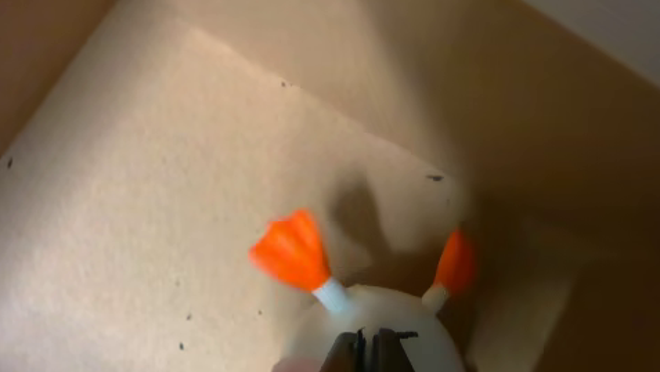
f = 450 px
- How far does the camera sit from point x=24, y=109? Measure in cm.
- It's 14.3 centimeters away.
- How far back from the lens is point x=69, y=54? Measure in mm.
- I'd say 147 millimeters.
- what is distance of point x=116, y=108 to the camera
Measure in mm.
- Looks like 149 millimeters.
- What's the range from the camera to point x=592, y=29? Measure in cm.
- The camera is 6.7 centimeters from point x=592, y=29.
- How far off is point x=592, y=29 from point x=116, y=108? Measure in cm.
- It comes to 13.5 centimeters.
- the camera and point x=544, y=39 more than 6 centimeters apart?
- yes
